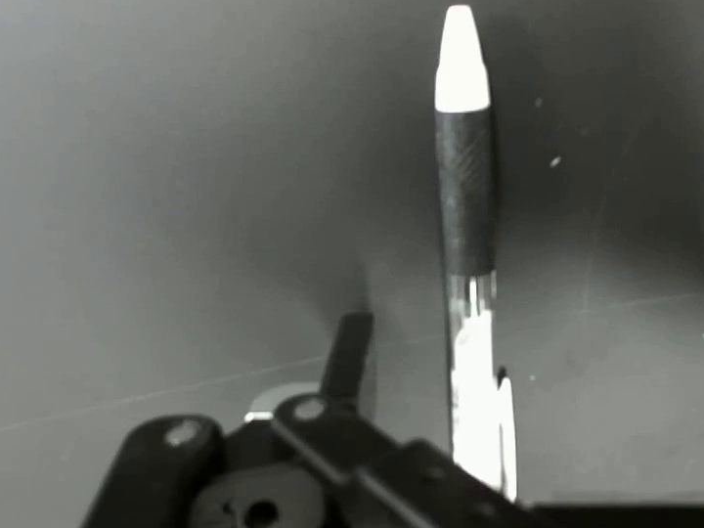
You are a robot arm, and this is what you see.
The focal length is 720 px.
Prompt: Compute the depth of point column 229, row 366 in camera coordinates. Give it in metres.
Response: 0.177

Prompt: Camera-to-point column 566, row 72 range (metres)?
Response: 0.141

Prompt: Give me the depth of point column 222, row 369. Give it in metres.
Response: 0.177

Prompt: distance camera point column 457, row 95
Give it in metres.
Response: 0.143

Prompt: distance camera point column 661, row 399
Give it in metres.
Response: 0.165

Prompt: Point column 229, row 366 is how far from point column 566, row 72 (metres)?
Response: 0.103

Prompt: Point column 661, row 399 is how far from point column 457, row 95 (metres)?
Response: 0.088

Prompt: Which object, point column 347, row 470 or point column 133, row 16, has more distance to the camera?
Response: point column 133, row 16

